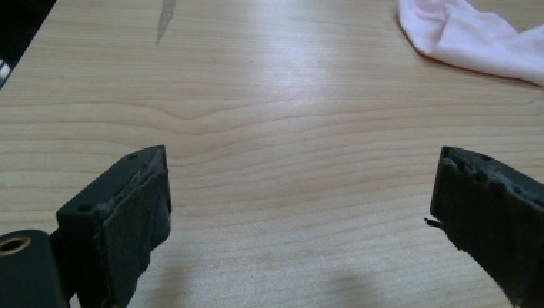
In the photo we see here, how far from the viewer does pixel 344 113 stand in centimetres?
17.1

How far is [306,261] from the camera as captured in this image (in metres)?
0.116

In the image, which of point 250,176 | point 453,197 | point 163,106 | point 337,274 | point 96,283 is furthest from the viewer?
point 163,106

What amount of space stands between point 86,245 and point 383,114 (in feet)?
0.513

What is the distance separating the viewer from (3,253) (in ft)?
0.186

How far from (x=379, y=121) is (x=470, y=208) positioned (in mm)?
96

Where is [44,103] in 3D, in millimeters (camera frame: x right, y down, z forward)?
(-110, -25, 149)

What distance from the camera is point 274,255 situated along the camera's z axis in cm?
11.5

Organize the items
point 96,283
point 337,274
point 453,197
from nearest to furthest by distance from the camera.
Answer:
point 96,283, point 453,197, point 337,274

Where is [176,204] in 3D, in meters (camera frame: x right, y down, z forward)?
(-0.038, 0.020, 0.124)

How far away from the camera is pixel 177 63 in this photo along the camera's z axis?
7.13 inches

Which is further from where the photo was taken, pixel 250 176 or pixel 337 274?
pixel 250 176

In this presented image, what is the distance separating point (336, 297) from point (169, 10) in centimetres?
21.0

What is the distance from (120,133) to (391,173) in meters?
0.129

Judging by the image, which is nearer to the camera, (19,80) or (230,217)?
(230,217)

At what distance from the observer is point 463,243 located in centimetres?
8.3

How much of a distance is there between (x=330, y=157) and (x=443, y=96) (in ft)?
0.320

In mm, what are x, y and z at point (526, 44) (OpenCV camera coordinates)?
(176, -76, 214)

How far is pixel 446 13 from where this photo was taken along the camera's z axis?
0.230 m

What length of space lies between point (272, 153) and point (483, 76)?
16.9 cm

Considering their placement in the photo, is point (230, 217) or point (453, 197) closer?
point (453, 197)

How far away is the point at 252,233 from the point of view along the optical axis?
0.120 m

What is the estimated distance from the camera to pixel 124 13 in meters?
0.208
